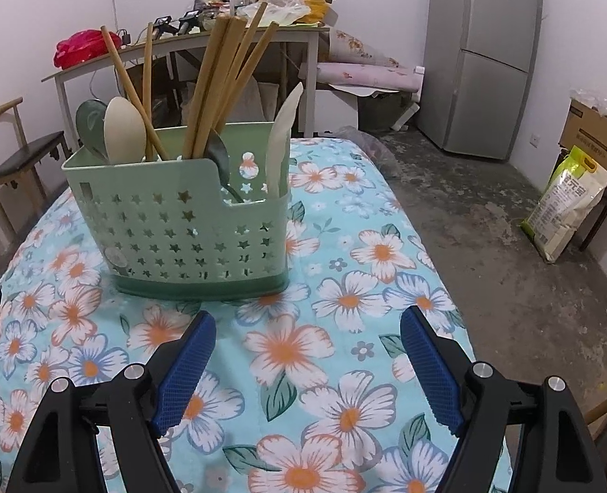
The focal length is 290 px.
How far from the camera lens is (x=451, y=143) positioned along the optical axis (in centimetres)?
166.2

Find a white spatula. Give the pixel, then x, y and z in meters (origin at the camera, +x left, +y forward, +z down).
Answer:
[281,136], at (0.013, 0.161, -0.064)

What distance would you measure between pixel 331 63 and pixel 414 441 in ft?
6.38

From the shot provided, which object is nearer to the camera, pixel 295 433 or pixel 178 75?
pixel 295 433

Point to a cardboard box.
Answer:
(604, 146)

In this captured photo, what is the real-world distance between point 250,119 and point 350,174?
47.78 inches

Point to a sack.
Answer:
[567, 202]

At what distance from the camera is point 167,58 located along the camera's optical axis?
5.224 feet

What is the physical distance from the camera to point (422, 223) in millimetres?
1168

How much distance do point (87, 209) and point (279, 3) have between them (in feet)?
3.26

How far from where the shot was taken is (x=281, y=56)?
1521 mm

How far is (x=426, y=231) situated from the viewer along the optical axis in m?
1.13

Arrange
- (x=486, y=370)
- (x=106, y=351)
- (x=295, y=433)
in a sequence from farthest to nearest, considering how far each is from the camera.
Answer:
(x=106, y=351) → (x=295, y=433) → (x=486, y=370)

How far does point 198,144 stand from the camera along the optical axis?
0.15m

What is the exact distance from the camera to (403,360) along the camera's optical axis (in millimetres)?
207

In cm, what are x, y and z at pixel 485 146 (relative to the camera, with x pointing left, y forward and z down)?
(-129.9, 166.6, -70.5)

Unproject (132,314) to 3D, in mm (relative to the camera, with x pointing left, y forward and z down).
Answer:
(155, 223, 62)

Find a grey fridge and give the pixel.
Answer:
[482,47]

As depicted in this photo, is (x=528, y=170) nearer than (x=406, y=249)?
No

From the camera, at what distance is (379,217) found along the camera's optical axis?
33.6 cm

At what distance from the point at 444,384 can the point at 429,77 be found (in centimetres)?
224.4
